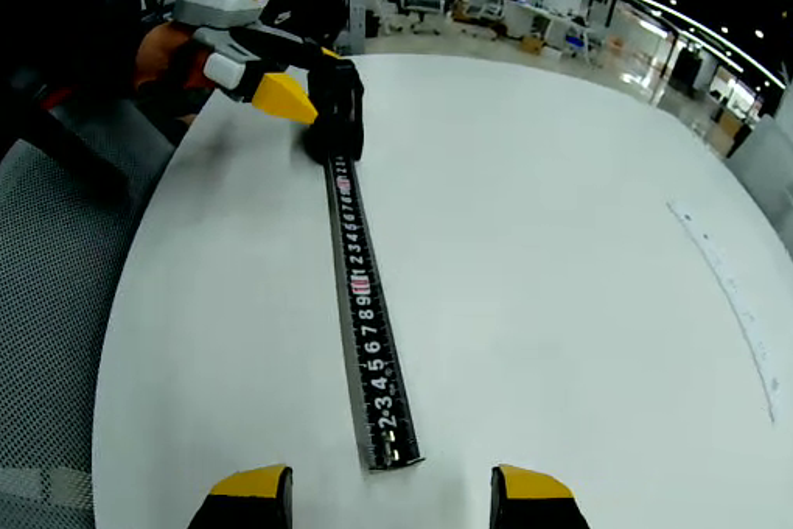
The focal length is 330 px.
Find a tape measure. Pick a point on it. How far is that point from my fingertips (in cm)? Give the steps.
Where the fingertips would meet: at (402, 457), depth ~ 12.5 cm
Tape measure: at (383, 422), depth ~ 14.7 cm
Forward = object depth - fingertip depth = 14.7 - 12.5 = 2.2 cm
Right of the fingertips ~ -0.9 cm
Down from the fingertips ~ -0.8 cm
Distance = sqrt(forward**2 + right**2 + down**2) = sqrt(2.2**2 + (-0.9)**2 + (-0.8)**2) = 2.5 cm
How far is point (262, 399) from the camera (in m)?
0.16
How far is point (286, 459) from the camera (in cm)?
14.7
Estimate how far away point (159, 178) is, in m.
0.29
